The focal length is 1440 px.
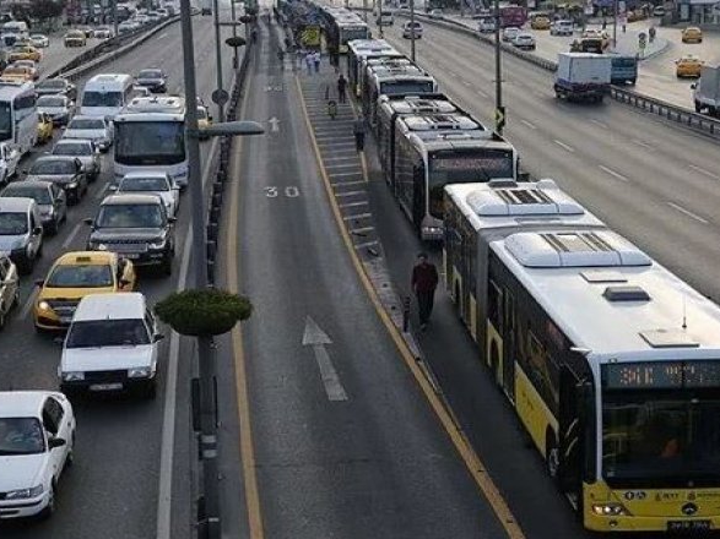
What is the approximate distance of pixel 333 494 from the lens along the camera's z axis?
19.3 meters

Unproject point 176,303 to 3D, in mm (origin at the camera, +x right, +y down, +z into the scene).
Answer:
(-2411, 442, 19021)

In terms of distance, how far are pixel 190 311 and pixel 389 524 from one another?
148 inches

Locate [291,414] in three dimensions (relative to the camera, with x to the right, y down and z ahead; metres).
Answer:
(-1.10, 2.33, 23.23)

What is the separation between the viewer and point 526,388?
2045cm

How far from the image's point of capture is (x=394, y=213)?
43.6m

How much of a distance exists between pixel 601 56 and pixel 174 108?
33.7 meters

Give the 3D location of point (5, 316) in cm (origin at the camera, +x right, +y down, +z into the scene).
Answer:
(-724, 97, 2977)

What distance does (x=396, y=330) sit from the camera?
96.2 ft

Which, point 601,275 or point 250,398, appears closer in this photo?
point 601,275

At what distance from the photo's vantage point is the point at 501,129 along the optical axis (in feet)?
186

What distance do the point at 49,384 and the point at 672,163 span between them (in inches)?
1333

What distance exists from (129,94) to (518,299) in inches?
1880

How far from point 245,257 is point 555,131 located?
98.8 ft

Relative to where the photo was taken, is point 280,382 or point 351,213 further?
point 351,213

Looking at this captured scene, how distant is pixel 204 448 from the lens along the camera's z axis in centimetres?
1780

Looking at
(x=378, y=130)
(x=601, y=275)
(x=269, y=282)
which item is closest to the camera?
(x=601, y=275)

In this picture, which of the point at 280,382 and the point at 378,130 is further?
the point at 378,130

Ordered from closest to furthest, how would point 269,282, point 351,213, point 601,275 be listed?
1. point 601,275
2. point 269,282
3. point 351,213

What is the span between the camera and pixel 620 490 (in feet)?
52.6

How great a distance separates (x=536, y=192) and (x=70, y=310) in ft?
31.0

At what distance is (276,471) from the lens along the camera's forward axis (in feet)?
66.7

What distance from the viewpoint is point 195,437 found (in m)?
21.7
